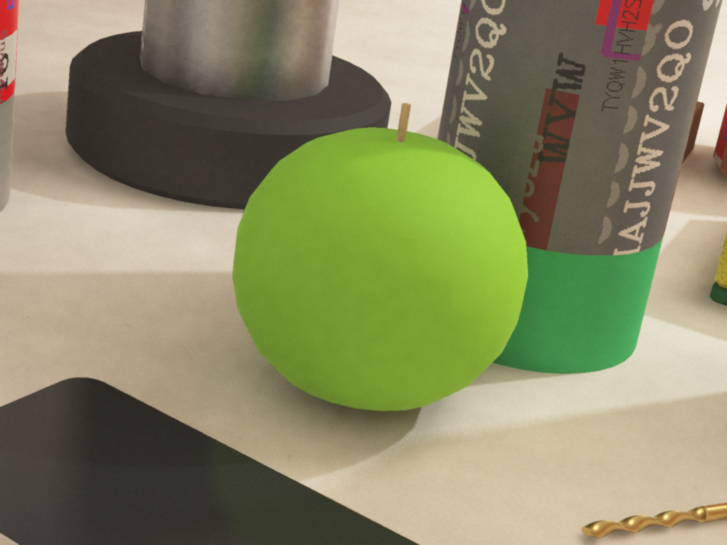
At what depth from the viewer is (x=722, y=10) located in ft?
3.29

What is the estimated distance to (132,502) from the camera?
1.050 ft

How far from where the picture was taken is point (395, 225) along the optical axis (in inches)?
13.83

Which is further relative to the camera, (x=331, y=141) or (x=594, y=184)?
(x=594, y=184)

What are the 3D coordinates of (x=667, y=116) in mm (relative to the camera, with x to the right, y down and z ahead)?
(88, -45, 406)

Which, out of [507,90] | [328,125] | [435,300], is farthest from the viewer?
[328,125]

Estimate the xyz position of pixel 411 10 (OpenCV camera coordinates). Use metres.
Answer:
(0.029, -0.160, 0.860)

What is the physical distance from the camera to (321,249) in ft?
1.16

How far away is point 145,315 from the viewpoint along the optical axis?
0.43m

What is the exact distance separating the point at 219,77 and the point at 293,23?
0.03 meters

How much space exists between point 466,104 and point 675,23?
0.07 m

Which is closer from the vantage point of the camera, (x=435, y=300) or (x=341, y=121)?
(x=435, y=300)

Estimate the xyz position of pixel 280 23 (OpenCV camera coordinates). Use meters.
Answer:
(-0.031, -0.092, 0.517)

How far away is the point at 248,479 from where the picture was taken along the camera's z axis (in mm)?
336

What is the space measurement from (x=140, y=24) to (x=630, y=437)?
0.43 metres

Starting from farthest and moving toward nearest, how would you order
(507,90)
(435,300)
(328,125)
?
1. (328,125)
2. (507,90)
3. (435,300)

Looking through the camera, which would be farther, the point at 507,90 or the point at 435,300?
the point at 507,90

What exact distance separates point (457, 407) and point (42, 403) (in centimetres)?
11.8

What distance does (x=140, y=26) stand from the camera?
73.3cm

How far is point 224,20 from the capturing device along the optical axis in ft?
1.68

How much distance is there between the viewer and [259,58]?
0.52 meters

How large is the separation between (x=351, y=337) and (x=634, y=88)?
11.3 centimetres

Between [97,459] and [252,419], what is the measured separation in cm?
5.6
